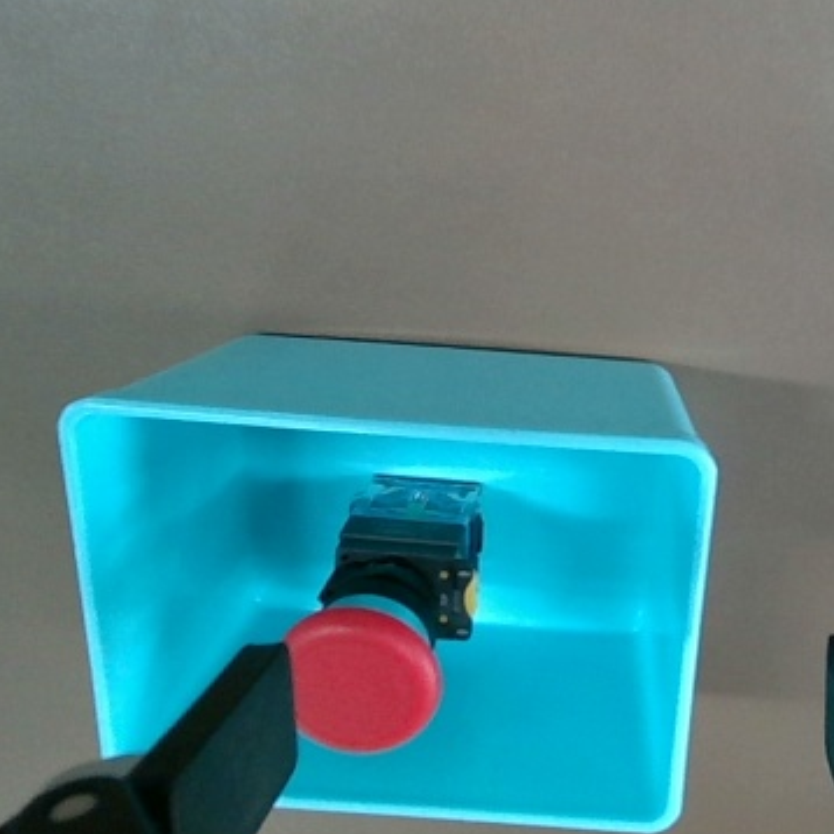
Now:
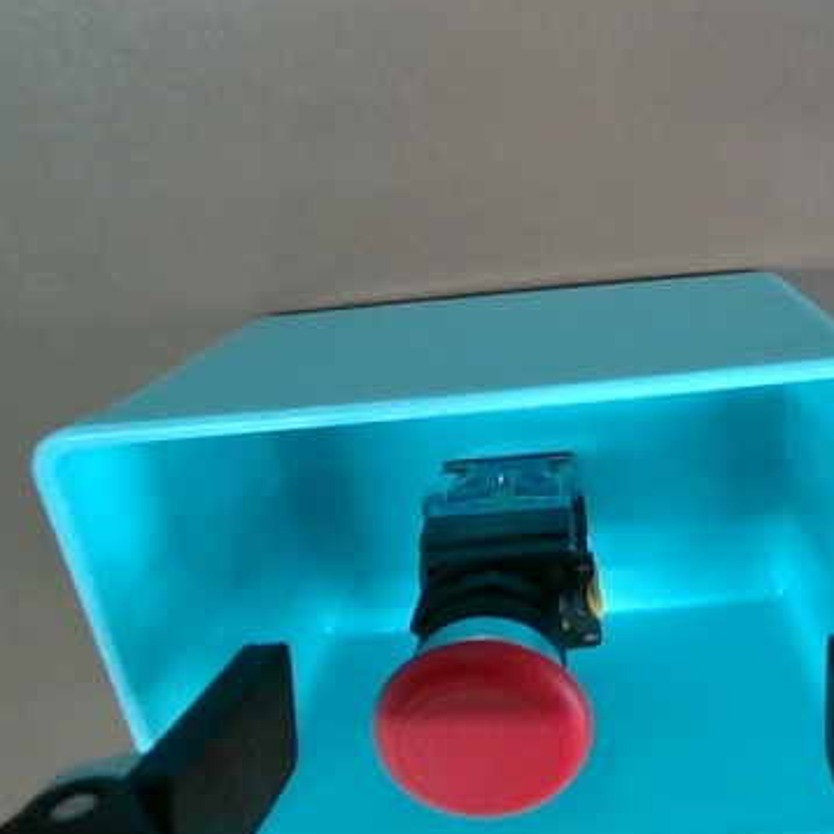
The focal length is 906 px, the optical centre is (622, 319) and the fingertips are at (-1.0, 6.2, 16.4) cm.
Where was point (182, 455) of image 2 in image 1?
[170, 435]
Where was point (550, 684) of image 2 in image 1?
[415, 654]
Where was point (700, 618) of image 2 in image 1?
[563, 640]
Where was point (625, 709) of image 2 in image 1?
[487, 698]
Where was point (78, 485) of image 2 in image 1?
[88, 446]
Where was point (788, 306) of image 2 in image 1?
[658, 394]
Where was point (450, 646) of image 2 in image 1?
[345, 612]
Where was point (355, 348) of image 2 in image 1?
[318, 372]
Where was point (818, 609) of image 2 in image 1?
[656, 647]
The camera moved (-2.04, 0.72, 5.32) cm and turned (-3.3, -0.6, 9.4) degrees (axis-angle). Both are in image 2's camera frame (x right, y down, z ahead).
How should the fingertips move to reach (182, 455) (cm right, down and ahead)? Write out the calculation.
Same point in image 1: (170, 435)
Lens distortion: small, but the shift is too small to rely on once the turn is undone
Depth ≈ 18.3 cm
Right of the camera = (x - centre x) · depth / focal length = (182 - 622) · 18.3 / 906 = -8.9 cm
Down from the camera = (y - centre y) · depth / focal length = (455 - 319) · 18.3 / 906 = 2.7 cm
From the fingertips = (right, down, depth) - fingertips = (-8.9, 2.7, 18.3) - (-1.0, 6.2, 16.4) = (-7.9, -3.5, 1.9) cm
Between the fingers? no
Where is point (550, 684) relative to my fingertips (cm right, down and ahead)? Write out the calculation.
Same point in image 1: (415, 654)
Lens distortion: small
With the camera's turn undone = (415, 654) rotated by (3.3, 0.6, -9.4) degrees = (481, 623)
Parallax in x = 481 - 550 = -69 px
Pixels from centre = 481 - 622 = -141 px
Depth = (focal length · move right - pixels from centre · move ahead) / parallax = (906 · (-2.04) - (-141) · 5.32) / (-69) = (-1848.24 - (-750.12)) / (-69) = -1098.12 / (-69) = 15.9 cm
Right of the camera = (x - centre x) · depth / focal length = (550 - 622) · 15.9 / 906 = -1.3 cm
Down from the camera = (y - centre y) · depth / focal length = (684 - 319) · 15.9 / 906 = 6.4 cm
From the fingertips = (right, down, depth) - fingertips = (-1.3, 6.4, 15.9) - (-1.0, 6.2, 16.4) = (-0.3, 0.2, -0.5) cm
Between the fingers? yes
